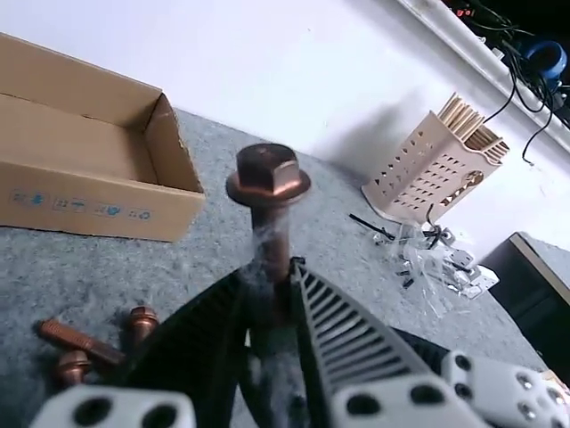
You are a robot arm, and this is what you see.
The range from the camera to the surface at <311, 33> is 505 millimetres.
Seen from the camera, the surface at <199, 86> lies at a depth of 490 millimetres.
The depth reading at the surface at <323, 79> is 562 millimetres.
